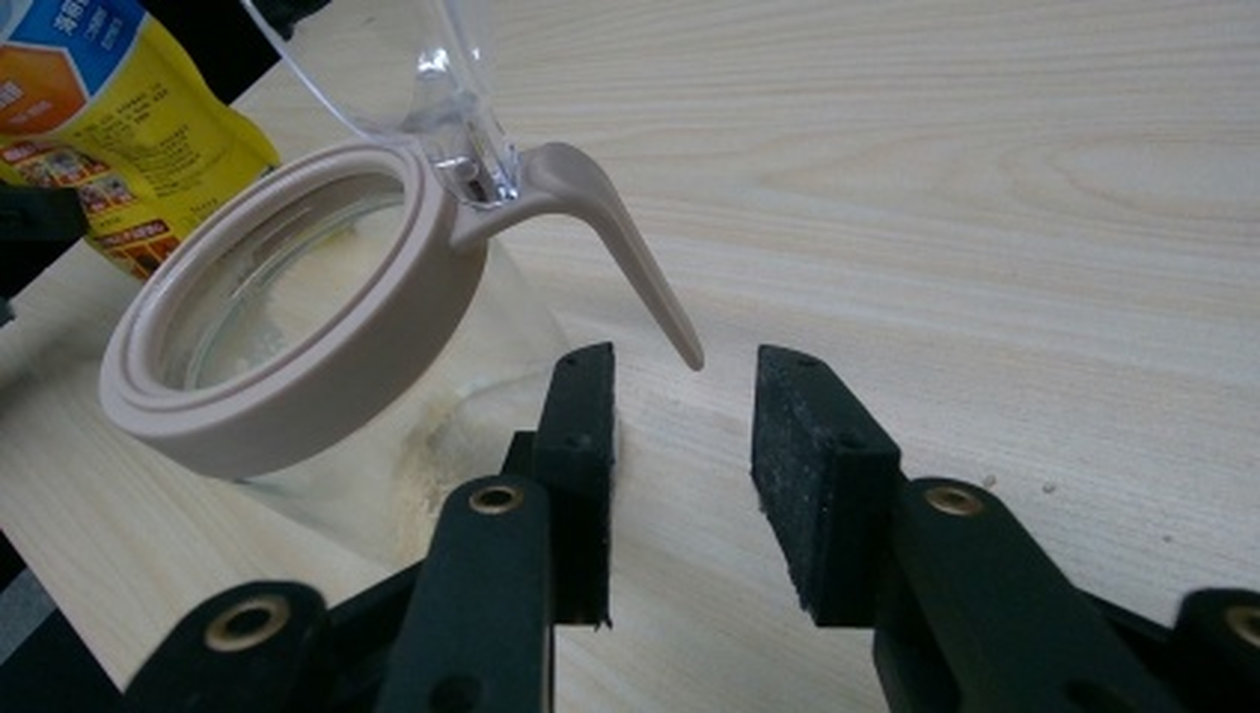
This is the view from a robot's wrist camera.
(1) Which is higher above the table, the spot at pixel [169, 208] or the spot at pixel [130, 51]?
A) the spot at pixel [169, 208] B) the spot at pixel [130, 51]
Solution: B
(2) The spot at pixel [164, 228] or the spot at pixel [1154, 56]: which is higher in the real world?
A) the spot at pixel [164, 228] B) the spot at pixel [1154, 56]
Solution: A
